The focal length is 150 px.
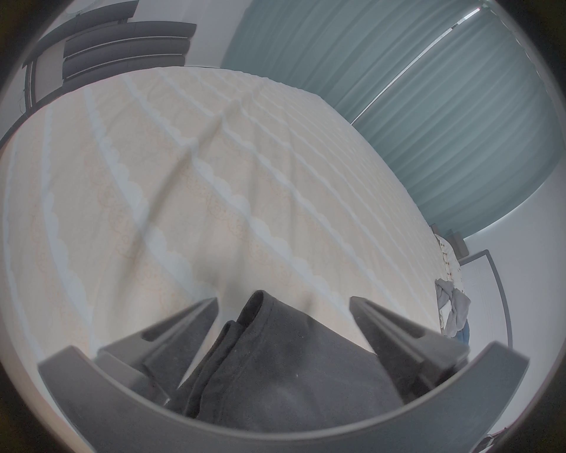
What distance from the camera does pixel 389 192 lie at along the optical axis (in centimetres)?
49.6

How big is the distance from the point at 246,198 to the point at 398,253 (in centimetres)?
34.9

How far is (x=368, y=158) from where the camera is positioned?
55.9 centimetres

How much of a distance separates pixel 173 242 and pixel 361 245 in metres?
0.242

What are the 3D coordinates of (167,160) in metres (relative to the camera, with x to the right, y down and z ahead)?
(-0.112, -0.065, 0.121)

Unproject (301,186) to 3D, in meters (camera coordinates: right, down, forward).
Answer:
(0.028, -0.055, 0.208)

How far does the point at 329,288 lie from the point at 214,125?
249 mm

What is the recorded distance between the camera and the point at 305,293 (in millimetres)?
137

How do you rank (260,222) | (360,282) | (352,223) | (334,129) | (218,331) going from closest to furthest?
(218,331)
(260,222)
(360,282)
(352,223)
(334,129)

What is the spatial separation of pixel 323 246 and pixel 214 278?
12.5 centimetres

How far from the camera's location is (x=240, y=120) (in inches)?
8.53

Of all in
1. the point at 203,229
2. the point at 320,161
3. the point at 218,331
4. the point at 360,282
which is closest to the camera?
the point at 218,331

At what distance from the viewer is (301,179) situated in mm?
215

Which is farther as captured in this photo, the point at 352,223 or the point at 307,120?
the point at 307,120

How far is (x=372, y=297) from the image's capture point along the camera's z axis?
18.4 cm

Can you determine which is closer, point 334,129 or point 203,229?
point 203,229

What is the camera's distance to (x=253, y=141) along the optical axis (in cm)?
20.1

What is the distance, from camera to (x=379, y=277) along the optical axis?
21.4 cm

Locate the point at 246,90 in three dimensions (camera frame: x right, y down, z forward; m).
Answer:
(-0.087, -0.333, 0.292)

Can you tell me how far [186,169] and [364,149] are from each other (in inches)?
30.88

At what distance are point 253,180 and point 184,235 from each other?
94 millimetres

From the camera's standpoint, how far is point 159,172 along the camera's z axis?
11.2cm
